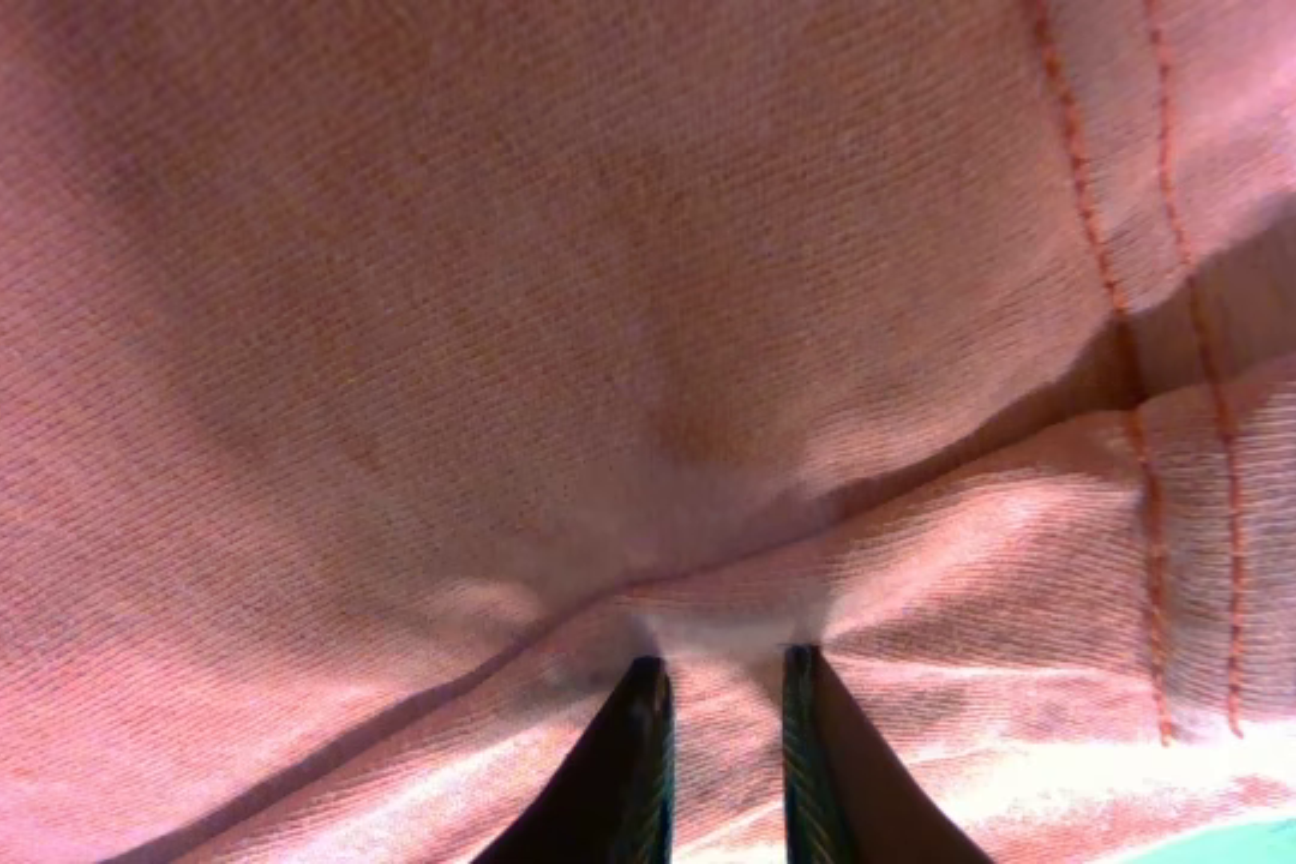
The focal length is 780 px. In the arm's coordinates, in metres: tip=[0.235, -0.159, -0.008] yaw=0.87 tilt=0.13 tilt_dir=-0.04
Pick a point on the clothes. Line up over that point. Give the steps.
Clothes: pixel (562, 313)
Spot straight below the gripper: (720, 714)
Offset right in the image ≈ -0.014 m
Offset up in the image ≈ 0.052 m
Image right, in the arm's axes = (cos(yaw), sin(yaw)) = (cos(0.87), sin(0.87)) = (0.645, 0.764)
Image up, in the arm's axes = (-sin(yaw), cos(yaw)) = (-0.764, 0.645)
Move = offset right × image right + offset up × image up = -0.014 × (0.645, 0.764) + 0.052 × (-0.764, 0.645) = (-0.049, 0.023) m
Goal = tip + move = (0.235, -0.159) + (-0.049, 0.023) = (0.186, -0.136) m
Distance to move = √((-0.049)² + 0.023²) = 0.054 m
Lined up already (within 0.02 m)? 0.054 ≥ 0.02, so no
